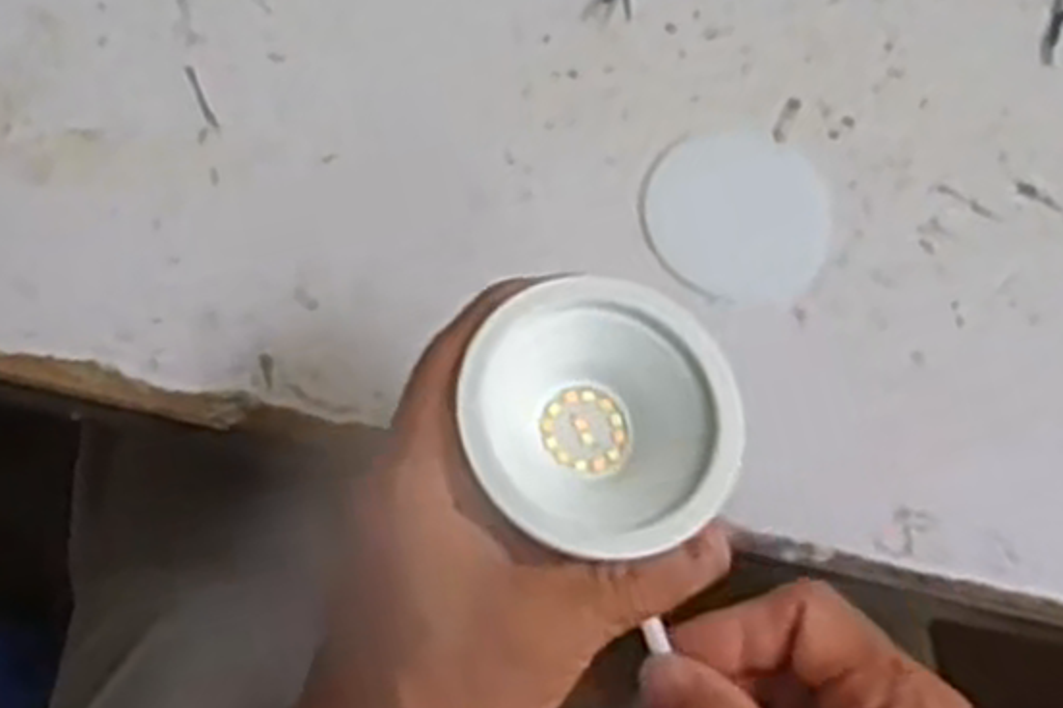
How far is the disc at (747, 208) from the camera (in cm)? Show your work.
Endpoints: (638, 216), (833, 216)
Real span: about 6.4 cm
Apparent span = 833 - 638 = 195 px
Focal length: about 1440 px
Distance from the camera = focal length * real span / apparent span = 1440 * 6.4 / 195 = 47.3 cm
